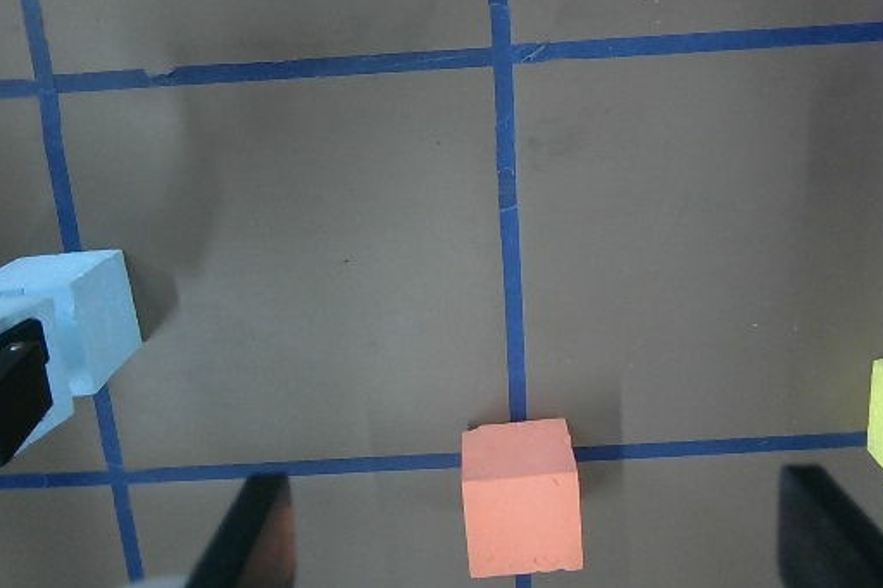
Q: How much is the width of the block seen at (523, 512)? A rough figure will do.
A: 6cm
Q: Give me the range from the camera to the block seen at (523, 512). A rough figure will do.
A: 42cm
